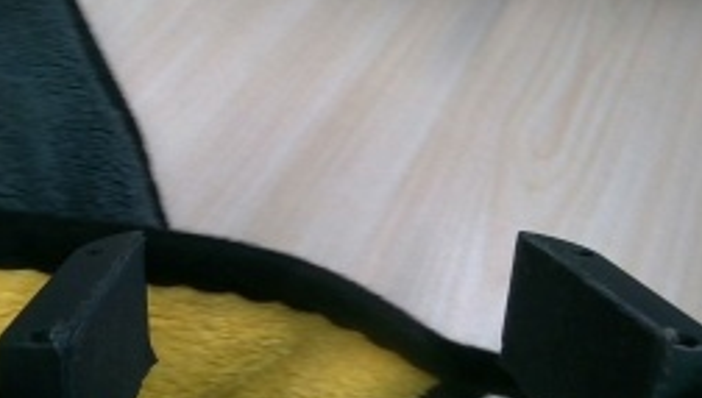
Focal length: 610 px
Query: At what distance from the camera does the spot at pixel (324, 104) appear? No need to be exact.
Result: 20 centimeters
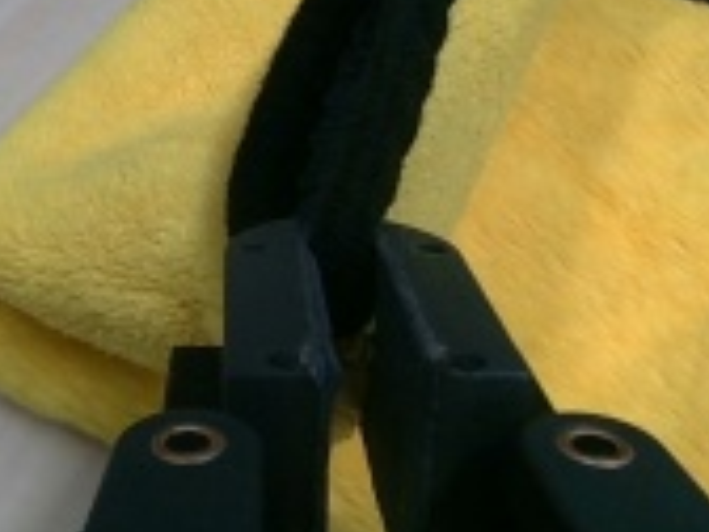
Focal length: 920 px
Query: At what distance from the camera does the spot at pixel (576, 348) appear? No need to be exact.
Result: 18 centimeters
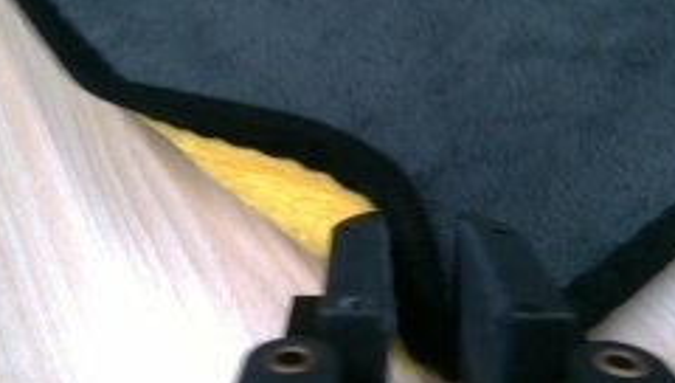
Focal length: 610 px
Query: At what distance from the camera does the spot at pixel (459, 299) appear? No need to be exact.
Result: 9 centimeters
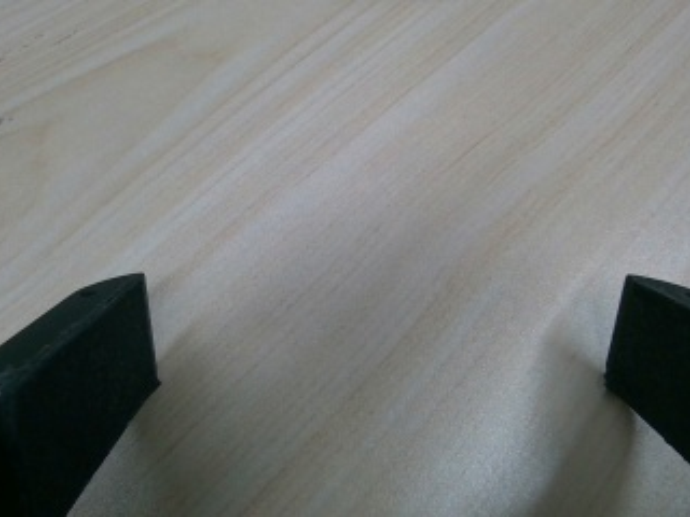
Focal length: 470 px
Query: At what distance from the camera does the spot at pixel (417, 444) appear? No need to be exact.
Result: 9 centimeters
